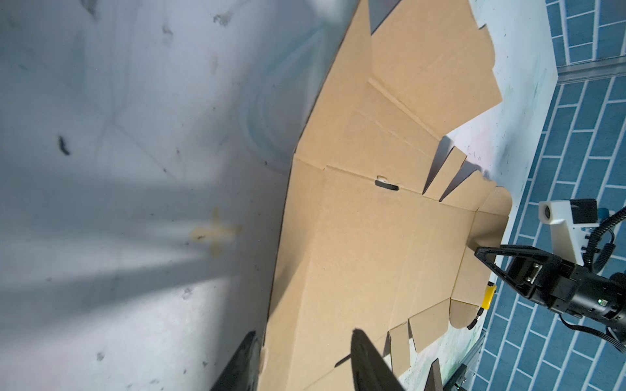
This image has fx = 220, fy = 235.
**Looking at this photo, what's the depth of the point at [134, 171] (inches)?**
Approximately 3.3 inches.

**Find out if the point at [169, 72] is farther than 1.6 inches from the camera
Return a boolean.**
true

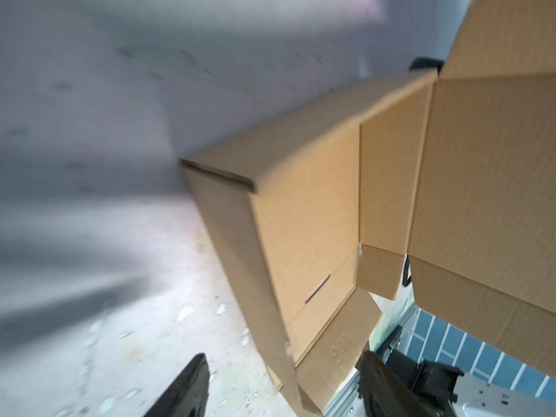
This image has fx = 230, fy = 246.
**Looking at this photo, what's the depth of the point at [243, 311] (inches)?**
Approximately 5.8 inches.

**Find out if the point at [27, 388] is farther than 2.3 inches from the camera
Return a boolean.**
true

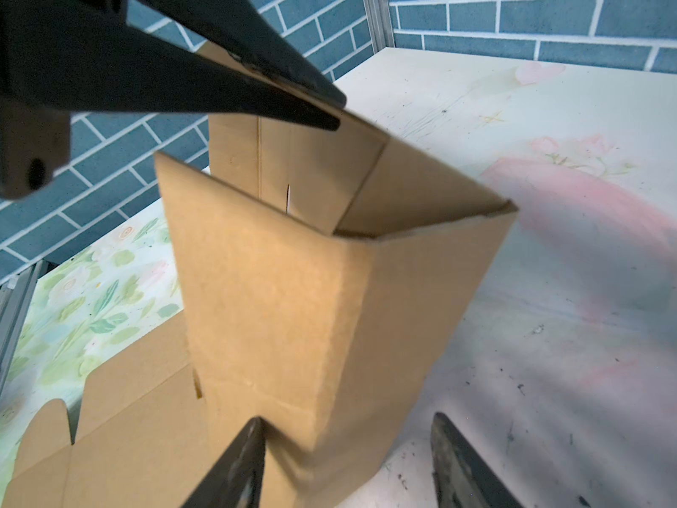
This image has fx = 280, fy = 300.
**Looking at this photo, what's the depth of the point at [291, 283] (inches)?**
Approximately 2.5 inches.

**Find out if the point at [12, 354] is farther than 10 inches from the camera
Return a boolean.**
true

